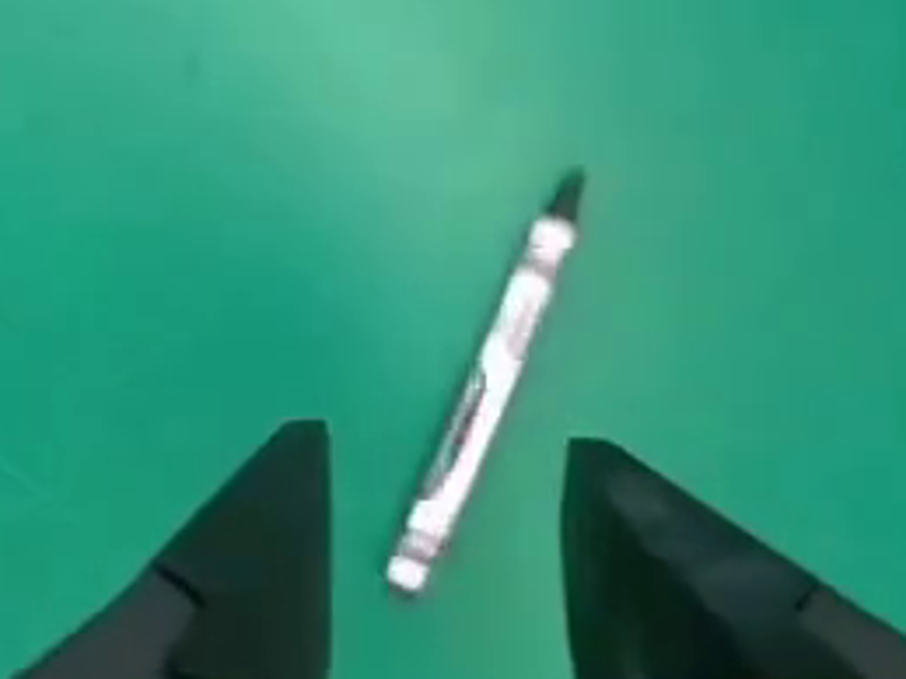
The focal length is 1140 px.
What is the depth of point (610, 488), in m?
0.092
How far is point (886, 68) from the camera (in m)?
0.209
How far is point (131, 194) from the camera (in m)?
0.217
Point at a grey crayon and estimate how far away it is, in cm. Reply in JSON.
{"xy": [487, 393], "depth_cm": 21.4}
